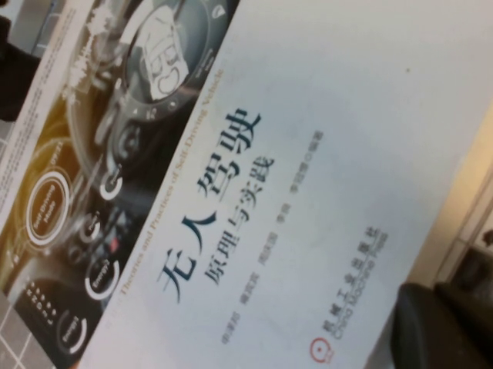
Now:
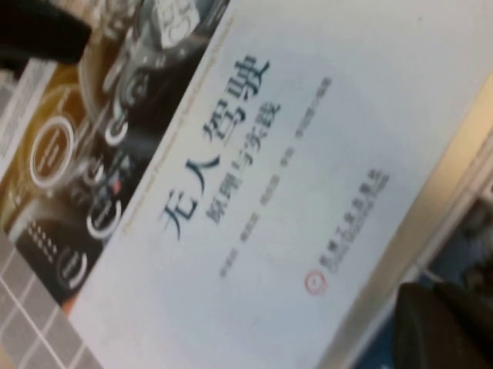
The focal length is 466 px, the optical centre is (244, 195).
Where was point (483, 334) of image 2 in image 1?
on the gripper
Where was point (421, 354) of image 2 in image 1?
on the gripper
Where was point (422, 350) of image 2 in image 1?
on the gripper
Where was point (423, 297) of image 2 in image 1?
on the gripper
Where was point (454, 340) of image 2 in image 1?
on the gripper
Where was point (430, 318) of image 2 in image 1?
on the gripper
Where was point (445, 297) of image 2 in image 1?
on the gripper
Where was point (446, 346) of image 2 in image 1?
on the gripper
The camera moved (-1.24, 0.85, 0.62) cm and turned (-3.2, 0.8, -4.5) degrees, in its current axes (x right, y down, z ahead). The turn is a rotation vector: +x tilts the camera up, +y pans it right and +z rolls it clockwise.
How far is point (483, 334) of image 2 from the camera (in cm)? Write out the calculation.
Match in image 1: it moves with the camera, so can't triangulate
Depth: about 9.1 cm
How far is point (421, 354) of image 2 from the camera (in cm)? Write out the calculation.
Match in image 1: it moves with the camera, so can't triangulate
Depth: about 8.7 cm
